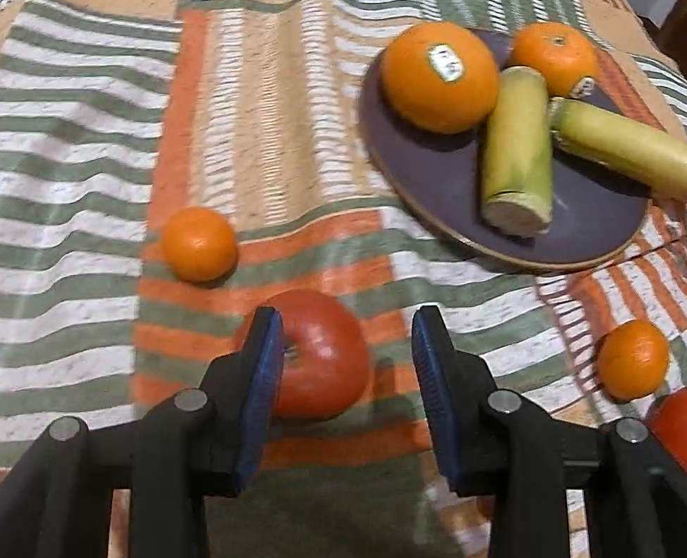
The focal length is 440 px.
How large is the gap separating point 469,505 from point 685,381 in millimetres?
139

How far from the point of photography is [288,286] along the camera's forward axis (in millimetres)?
194

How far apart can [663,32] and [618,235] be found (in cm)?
225.9

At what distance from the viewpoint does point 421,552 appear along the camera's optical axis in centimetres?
13.6

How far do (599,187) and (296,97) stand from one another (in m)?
0.192

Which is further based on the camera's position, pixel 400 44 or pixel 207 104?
pixel 207 104

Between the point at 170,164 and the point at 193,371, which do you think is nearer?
the point at 193,371

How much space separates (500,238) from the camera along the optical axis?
0.206 meters

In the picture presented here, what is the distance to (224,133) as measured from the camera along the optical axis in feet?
0.758

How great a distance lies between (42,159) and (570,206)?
0.296 m

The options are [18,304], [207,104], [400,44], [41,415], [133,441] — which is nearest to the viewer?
[133,441]

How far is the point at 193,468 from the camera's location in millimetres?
68

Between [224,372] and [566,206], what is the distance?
210 mm

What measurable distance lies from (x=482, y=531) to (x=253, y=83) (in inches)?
10.75

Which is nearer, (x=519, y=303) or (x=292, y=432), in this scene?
(x=292, y=432)

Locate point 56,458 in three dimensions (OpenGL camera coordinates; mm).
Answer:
(-50, -34, -60)

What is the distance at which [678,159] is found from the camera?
192 millimetres

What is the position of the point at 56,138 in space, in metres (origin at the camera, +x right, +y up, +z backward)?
(-0.161, 0.071, -0.193)

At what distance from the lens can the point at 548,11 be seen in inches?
13.63

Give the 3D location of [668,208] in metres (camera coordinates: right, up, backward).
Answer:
(0.206, 0.036, -0.217)

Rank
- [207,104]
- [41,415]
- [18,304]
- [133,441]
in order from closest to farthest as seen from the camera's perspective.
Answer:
[133,441]
[41,415]
[18,304]
[207,104]

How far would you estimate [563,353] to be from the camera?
0.601 ft

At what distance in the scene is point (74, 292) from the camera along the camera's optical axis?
0.548 feet
